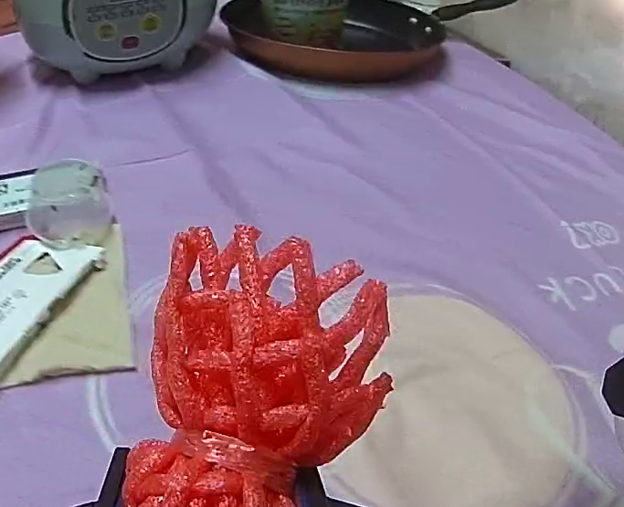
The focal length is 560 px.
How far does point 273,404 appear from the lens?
92mm

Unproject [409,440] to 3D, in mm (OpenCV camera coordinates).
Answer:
(48, 87, 254)

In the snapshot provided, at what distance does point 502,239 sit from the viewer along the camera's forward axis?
15.02 inches

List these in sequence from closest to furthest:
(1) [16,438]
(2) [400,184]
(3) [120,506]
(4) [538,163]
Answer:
(3) [120,506] → (1) [16,438] → (2) [400,184] → (4) [538,163]

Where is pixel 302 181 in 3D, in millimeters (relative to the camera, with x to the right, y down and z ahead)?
(-6, -53, 412)

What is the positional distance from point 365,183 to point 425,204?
0.047 m

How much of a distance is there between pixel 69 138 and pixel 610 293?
1.442 feet

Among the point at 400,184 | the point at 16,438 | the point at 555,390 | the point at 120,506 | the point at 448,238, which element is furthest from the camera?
the point at 400,184

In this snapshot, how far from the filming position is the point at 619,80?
1.183m

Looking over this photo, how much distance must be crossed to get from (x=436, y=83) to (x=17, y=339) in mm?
483

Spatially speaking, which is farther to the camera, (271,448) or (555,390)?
(555,390)

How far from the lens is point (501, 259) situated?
36.5 cm

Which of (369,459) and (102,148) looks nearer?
(369,459)

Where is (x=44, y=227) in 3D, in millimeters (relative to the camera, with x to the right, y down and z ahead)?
(-162, -19, 316)

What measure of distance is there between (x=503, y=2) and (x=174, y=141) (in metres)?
0.513

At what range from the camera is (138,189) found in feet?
1.270

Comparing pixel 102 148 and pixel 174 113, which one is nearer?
pixel 102 148

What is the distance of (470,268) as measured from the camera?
35.6cm

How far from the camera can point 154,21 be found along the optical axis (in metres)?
0.485

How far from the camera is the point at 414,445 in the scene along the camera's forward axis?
25.3 centimetres

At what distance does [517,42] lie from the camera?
144.0cm

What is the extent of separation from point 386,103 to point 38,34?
0.345m

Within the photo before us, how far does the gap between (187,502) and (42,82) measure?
1.875 feet
